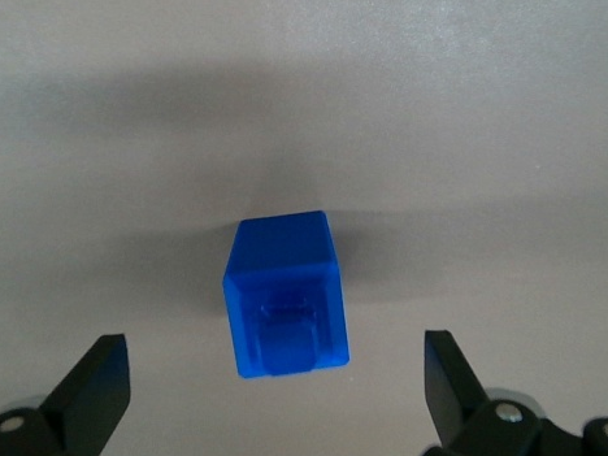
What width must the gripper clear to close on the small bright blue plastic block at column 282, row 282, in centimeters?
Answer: About 4.6 cm across.
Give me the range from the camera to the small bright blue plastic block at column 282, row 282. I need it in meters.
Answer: About 0.198 m.
